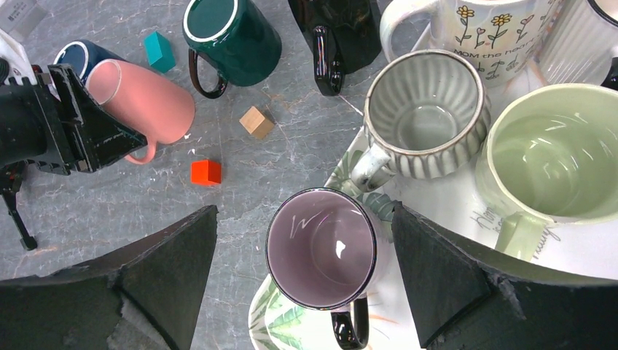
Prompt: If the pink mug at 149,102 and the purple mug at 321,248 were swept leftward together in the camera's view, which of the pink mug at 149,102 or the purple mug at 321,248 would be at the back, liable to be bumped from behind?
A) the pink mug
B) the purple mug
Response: B

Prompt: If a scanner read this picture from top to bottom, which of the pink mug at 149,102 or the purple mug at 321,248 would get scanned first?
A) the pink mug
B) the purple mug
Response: A

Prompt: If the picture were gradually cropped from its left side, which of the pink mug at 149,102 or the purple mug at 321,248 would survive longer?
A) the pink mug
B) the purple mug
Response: B

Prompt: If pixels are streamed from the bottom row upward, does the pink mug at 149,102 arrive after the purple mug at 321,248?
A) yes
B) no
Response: A

